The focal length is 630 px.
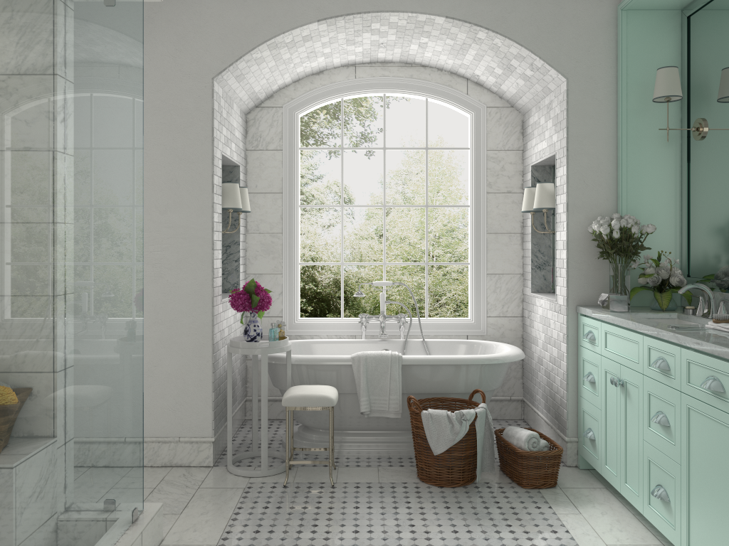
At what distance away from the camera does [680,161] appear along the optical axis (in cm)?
440

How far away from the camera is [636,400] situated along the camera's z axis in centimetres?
350

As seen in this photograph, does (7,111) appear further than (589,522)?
No

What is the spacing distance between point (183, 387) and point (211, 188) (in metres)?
1.42

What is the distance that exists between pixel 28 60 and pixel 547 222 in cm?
424

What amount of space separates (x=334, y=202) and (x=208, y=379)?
6561 millimetres

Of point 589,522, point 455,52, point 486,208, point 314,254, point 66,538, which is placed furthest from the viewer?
point 314,254

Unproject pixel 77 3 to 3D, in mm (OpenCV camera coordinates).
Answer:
(-1141, -967, 2512)

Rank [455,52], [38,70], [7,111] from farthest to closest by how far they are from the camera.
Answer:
1. [455,52]
2. [38,70]
3. [7,111]

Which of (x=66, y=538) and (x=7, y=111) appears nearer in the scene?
(x=7, y=111)

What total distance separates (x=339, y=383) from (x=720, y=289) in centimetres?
260

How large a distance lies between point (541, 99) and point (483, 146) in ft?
2.46

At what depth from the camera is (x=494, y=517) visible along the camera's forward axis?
3.62 m

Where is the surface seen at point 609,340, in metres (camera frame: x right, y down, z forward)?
(1.51, 0.58, 3.88)

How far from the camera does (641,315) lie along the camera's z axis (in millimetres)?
4000

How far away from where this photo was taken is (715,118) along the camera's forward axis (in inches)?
157

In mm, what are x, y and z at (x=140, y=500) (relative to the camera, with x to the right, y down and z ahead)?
(-1141, 1298, 3215)

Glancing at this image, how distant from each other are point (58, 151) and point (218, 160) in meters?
2.25

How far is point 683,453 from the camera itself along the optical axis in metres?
2.97

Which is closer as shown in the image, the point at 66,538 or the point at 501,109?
the point at 66,538

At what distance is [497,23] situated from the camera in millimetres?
4457

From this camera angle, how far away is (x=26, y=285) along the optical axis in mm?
2130

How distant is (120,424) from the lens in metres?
2.95
